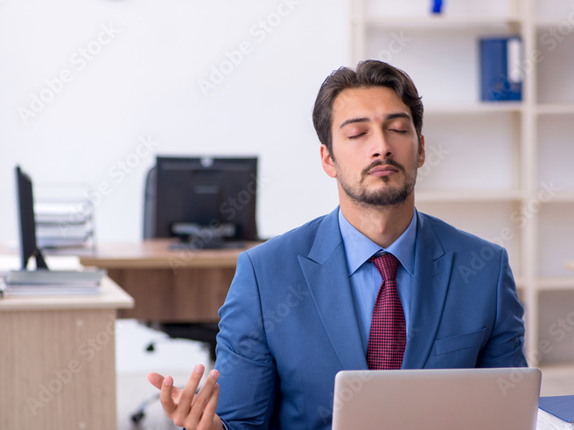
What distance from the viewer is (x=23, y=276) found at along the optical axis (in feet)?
9.97

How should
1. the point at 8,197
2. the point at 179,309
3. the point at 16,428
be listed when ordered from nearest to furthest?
the point at 16,428, the point at 179,309, the point at 8,197

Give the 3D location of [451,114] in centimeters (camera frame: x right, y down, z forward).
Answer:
(97, -60, 537)

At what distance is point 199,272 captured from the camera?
4094 mm

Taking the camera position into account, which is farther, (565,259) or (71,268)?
(565,259)

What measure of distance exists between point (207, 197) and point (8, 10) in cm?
182

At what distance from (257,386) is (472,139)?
13.3ft

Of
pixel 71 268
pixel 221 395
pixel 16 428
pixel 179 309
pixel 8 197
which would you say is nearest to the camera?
pixel 221 395

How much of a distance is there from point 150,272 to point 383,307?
101 inches

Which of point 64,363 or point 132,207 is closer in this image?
point 64,363

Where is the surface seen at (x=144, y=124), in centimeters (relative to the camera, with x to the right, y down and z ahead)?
(-82, -52, 524)

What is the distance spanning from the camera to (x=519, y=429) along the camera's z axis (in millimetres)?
1239

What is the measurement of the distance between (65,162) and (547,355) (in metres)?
3.07

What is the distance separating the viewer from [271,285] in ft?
5.40

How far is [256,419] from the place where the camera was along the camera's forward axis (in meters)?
1.61

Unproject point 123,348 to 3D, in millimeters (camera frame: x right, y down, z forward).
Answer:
(-948, 775, 5278)

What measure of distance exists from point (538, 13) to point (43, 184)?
3.07 meters

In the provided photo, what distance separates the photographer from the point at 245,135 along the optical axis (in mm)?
5323

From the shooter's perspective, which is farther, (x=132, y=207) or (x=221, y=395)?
(x=132, y=207)

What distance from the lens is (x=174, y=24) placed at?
206 inches

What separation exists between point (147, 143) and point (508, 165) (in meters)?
2.16

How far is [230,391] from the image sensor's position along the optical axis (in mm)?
1596

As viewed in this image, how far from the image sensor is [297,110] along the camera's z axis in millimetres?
5367
